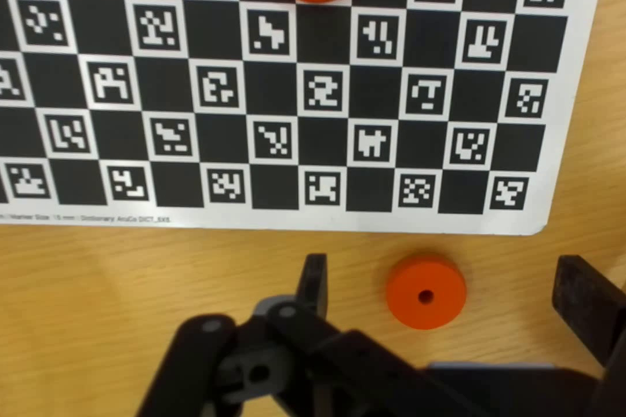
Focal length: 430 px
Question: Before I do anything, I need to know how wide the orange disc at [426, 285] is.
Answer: 3.7 cm

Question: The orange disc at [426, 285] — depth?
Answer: 19.3 cm

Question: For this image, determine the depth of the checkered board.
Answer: 16.8 cm

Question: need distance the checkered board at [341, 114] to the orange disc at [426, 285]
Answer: 8.5 cm

